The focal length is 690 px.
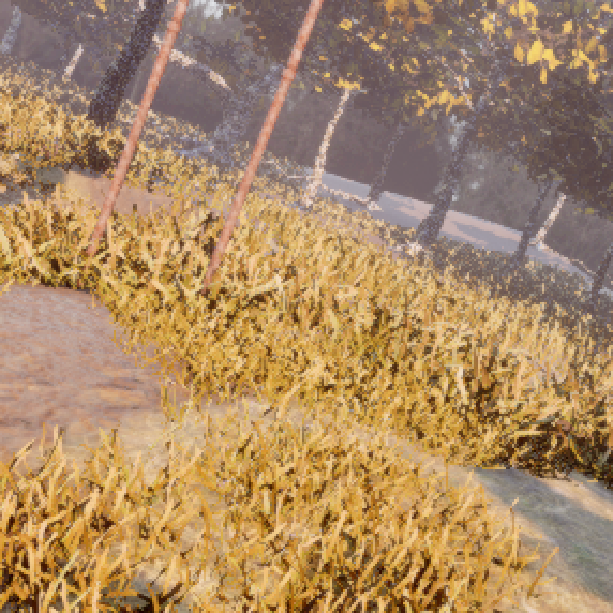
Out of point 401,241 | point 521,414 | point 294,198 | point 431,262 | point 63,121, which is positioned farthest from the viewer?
point 294,198

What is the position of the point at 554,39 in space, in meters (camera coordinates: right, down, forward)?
(17.95, -19.22, 47.38)

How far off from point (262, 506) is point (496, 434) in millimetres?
4299

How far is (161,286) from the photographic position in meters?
10.9

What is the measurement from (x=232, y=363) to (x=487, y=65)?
55.1 metres

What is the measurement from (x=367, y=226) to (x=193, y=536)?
5713 cm

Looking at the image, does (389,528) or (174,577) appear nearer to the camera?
(174,577)

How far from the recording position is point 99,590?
4.07m

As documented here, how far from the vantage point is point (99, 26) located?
8389cm

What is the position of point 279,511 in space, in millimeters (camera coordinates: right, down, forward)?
(-155, 1530, 5208)

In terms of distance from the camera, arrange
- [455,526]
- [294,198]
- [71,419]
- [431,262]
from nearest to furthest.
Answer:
1. [455,526]
2. [71,419]
3. [431,262]
4. [294,198]

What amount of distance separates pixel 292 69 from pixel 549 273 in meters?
66.3

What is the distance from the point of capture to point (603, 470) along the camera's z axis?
956cm

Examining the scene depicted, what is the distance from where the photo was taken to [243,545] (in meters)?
4.61

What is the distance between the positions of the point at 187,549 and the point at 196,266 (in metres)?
7.70

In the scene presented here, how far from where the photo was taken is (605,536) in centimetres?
741

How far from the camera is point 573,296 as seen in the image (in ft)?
165

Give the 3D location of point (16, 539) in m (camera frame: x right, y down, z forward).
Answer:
(-1.70, 1.43, 4.62)

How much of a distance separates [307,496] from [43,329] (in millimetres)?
4629

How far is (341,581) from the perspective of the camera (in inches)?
191

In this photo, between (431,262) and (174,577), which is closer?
(174,577)

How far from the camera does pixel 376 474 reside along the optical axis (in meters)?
6.88

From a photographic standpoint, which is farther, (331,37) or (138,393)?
(331,37)
